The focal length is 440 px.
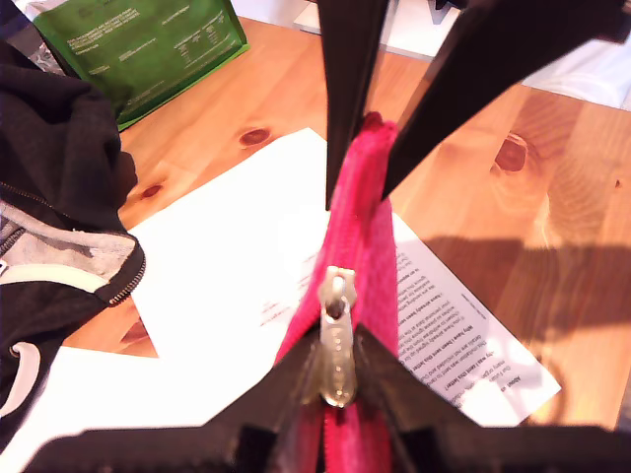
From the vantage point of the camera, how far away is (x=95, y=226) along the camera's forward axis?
1.202 ft

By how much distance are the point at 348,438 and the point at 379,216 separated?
0.064 meters

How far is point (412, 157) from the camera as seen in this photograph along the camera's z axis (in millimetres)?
129

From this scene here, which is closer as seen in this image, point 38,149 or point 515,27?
point 515,27

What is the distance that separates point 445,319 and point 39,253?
33.2cm

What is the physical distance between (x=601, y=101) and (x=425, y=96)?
1135 mm

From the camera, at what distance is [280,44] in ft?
1.637

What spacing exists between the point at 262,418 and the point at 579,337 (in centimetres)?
27.9

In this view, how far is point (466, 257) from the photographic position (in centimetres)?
33.4

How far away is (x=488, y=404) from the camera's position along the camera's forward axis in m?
0.280

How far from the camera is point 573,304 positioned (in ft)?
1.004

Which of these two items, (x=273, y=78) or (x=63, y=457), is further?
(x=273, y=78)

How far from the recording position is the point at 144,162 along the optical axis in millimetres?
433

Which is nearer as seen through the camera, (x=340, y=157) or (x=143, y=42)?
(x=340, y=157)

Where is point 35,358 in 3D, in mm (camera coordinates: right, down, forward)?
(-201, 82, 315)

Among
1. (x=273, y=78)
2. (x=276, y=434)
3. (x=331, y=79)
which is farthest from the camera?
(x=273, y=78)

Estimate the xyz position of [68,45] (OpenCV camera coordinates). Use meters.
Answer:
(-0.215, -0.166, 0.379)

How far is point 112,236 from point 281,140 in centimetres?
17.1

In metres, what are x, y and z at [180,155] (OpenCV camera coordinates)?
(-0.137, -0.084, 0.431)

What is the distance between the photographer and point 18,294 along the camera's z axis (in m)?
0.360

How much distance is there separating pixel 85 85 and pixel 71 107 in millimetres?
22

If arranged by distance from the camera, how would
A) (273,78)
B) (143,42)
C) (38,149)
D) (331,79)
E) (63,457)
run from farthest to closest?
(273,78) → (143,42) → (38,149) → (331,79) → (63,457)

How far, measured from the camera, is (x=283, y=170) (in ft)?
1.320
